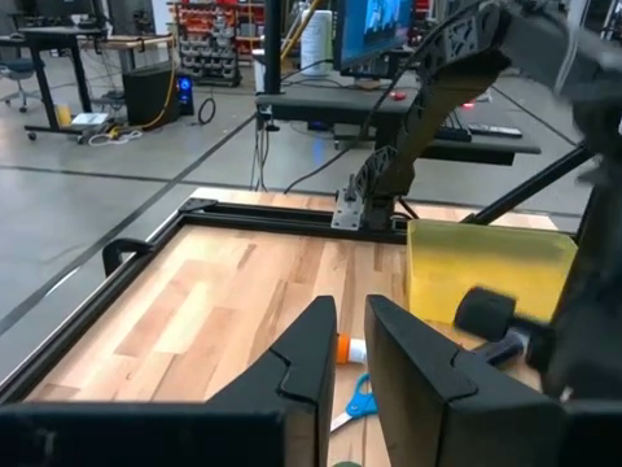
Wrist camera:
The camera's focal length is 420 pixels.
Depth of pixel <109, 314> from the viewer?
Approx. 22.3 inches
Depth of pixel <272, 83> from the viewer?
Approx. 47.7 inches
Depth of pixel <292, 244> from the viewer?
Approx. 29.4 inches
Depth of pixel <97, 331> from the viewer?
Approx. 21.2 inches
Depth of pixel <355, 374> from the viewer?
Approx. 19.1 inches
